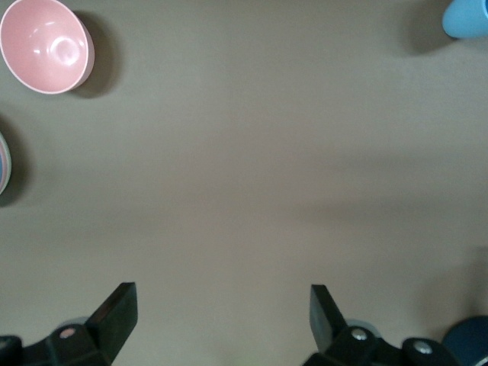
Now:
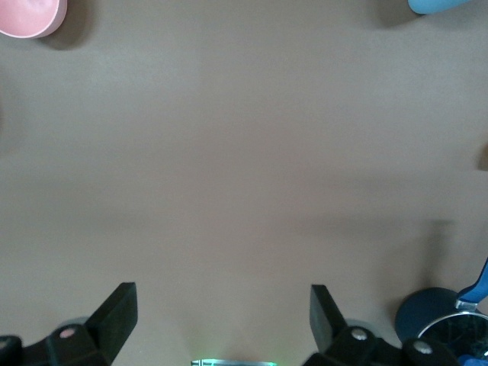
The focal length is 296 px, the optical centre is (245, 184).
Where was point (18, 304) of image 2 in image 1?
hidden
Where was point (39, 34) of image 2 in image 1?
[70, 88]
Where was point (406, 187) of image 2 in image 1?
[447, 214]
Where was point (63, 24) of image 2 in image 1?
[92, 73]
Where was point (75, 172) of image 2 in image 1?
[108, 215]
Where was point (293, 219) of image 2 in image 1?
[328, 252]
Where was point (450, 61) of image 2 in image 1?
out of view
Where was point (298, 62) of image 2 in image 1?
[328, 95]
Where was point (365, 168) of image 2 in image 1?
[402, 197]
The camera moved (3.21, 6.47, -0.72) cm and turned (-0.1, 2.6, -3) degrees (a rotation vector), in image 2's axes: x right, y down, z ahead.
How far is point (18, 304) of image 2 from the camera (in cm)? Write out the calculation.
In image 1: hidden, so can't triangulate
Estimated depth ≈ 63.1 cm
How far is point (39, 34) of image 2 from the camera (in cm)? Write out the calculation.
In image 1: (70, 88)
Lens distortion: small
Without the rotation = (70, 88) rotated by (0.1, -2.6, 3) degrees = (57, 75)
Parallax in y = 75 − 34 = 41 px
Pixels from centre = 75 − 184 = -109 px
Depth = (focal length × move down − pixels from centre × move ahead) / parallax = (296 × 6.47 − (-109) × (-0.72)) / 41 = (1915.12 − 78.48) / 41 = 1836.64 / 41 = 44.8 cm
